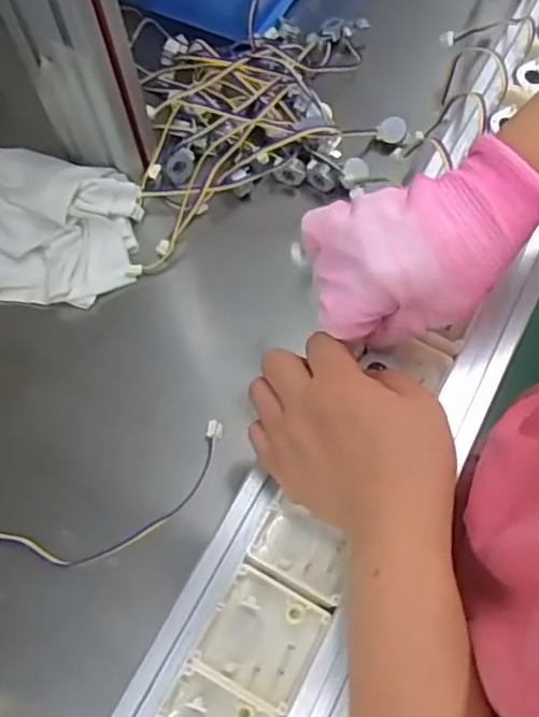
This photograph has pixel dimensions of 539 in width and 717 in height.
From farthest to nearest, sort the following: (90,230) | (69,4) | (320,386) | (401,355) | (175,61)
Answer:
(175,61) > (90,230) > (69,4) > (401,355) > (320,386)

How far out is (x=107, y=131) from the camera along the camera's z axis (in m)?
0.548

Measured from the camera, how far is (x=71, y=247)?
22.10 inches

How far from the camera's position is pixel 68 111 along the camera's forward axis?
0.549 m

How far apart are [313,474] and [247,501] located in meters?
0.071

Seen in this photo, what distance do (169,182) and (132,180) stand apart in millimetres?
36

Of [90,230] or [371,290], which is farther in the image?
[90,230]

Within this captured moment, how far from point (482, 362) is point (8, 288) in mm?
390

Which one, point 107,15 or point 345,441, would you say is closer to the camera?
point 345,441

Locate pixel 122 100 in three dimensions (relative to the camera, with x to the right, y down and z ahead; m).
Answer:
(-0.116, -0.204, 0.518)

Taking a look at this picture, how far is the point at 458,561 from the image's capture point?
0.313 metres

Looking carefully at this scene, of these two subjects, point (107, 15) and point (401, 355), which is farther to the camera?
point (107, 15)

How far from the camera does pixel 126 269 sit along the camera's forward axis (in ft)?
1.865

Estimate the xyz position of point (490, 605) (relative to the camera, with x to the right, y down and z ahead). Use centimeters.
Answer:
(9.3, 10.4, 27.5)

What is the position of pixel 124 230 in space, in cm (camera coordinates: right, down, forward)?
(-12.6, -11.1, 57.3)

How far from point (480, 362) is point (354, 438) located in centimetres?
17.1

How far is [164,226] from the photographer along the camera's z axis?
24.83 inches

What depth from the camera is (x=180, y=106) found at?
0.621 meters

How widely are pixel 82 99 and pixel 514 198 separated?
36.5cm

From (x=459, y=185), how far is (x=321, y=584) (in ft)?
0.683

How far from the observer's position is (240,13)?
0.643m

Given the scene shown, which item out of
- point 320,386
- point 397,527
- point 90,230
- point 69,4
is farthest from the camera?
point 90,230

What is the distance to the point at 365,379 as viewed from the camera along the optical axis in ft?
1.048
